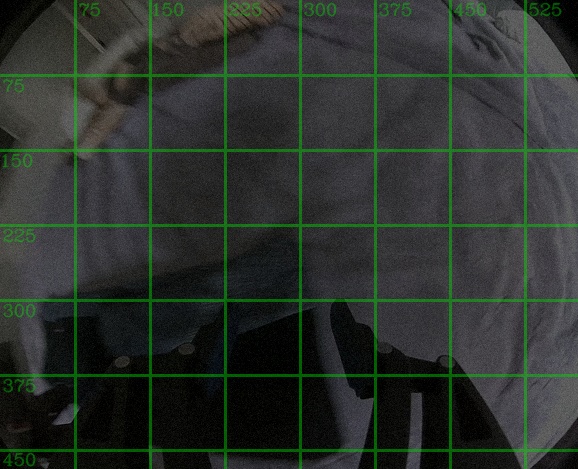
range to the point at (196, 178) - 10 inches.
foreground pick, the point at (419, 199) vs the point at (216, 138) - The point at (419, 199).
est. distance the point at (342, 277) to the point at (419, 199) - 4 inches.
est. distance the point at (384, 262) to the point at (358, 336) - 4 inches.
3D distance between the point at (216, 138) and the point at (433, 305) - 12 inches.
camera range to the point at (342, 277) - 7 inches.
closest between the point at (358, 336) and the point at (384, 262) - The point at (358, 336).
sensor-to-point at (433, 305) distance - 6 inches.
